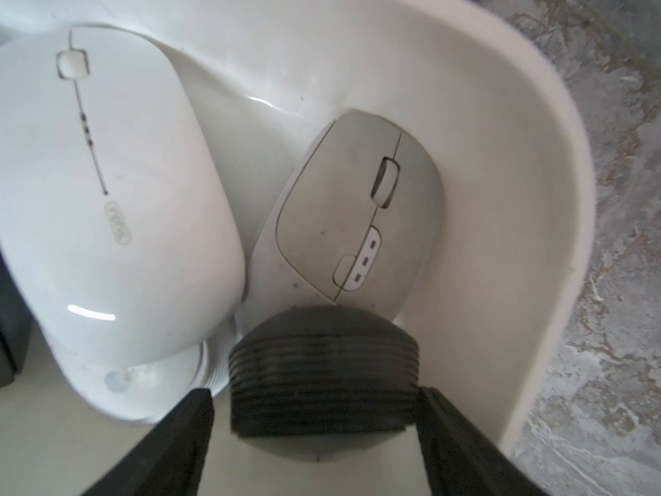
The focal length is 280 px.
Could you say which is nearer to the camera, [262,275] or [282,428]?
[282,428]

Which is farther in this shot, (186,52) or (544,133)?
(186,52)

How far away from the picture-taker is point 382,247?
0.323 ft

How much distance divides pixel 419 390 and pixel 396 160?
0.243 feet

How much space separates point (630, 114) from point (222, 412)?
0.239 meters

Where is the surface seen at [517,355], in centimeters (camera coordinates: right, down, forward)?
(5.5, 2.9, 8.5)

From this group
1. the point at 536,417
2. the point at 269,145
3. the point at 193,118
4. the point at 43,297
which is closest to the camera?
the point at 43,297

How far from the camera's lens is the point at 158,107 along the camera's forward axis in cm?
8.1

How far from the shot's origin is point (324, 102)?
0.114 metres

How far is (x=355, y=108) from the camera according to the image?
10.9 cm

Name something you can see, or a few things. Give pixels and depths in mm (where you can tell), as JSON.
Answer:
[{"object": "pale grey mouse", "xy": [355, 214], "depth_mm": 95}, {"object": "white mouse", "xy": [108, 214], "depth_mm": 70}, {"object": "white storage box", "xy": [536, 214]}]

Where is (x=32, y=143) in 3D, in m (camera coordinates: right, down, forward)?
(-0.079, -0.026, 0.068)

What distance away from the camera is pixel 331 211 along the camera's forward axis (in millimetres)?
93

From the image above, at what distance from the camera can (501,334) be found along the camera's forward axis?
91 mm

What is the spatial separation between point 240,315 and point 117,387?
0.163 feet

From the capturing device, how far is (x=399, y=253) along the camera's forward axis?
0.102 m

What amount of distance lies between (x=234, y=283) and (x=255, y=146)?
2.38 inches

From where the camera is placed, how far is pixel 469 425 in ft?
0.264
